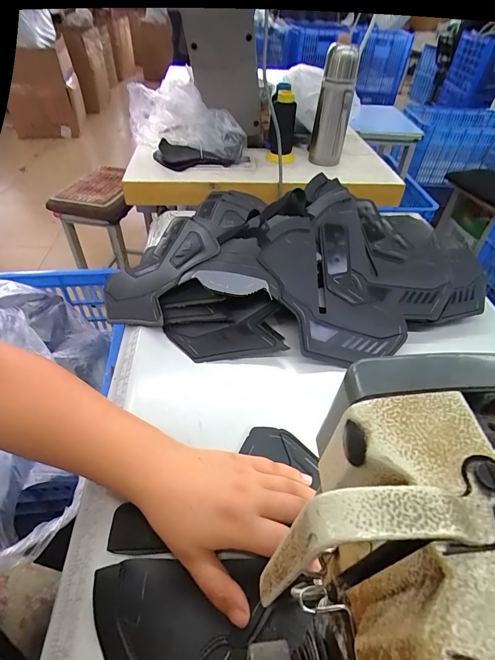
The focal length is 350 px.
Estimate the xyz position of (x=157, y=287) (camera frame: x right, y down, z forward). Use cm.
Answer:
(-11.7, -5.6, 45.6)

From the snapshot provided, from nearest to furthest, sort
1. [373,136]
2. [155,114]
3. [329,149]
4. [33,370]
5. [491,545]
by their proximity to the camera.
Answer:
[491,545] → [33,370] → [329,149] → [155,114] → [373,136]

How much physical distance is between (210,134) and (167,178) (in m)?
0.135

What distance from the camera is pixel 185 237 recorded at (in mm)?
469

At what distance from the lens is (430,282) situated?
44.8 centimetres

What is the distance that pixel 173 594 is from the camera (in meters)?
0.248

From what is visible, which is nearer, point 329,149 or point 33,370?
point 33,370

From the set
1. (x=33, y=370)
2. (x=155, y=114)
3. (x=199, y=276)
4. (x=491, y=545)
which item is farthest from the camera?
(x=155, y=114)

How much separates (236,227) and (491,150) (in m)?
2.511

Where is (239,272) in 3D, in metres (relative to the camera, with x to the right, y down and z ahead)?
(-0.009, -0.068, 0.409)

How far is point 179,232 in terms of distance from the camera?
0.479 m

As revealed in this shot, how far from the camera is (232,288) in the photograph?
1.297 ft

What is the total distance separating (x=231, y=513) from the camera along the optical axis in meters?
0.252

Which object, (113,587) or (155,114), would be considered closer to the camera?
(113,587)

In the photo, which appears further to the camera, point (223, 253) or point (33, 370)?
point (223, 253)

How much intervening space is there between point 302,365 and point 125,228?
4.211ft

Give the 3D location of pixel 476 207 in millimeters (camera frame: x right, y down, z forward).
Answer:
(1071, -577, 1641)

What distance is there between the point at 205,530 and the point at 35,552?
207mm

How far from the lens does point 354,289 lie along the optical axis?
43.8 cm

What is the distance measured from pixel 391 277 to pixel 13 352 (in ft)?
1.427

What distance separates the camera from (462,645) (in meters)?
0.069

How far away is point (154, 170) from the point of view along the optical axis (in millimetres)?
692

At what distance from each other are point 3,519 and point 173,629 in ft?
0.729
